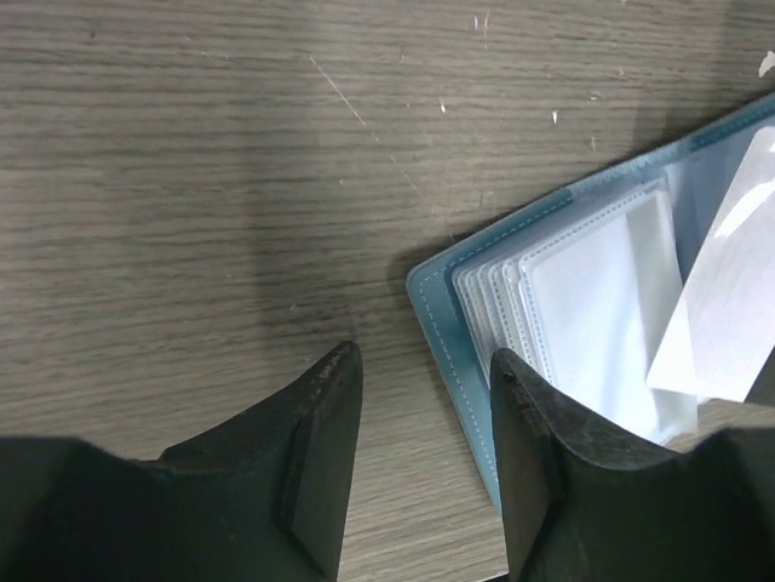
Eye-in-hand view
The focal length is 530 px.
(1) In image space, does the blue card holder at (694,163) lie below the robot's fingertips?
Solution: No
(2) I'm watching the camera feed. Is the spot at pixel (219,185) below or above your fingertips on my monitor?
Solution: Above
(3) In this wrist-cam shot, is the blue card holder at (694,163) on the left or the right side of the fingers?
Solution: Right
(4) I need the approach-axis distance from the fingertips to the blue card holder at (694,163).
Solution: About 56 millimeters
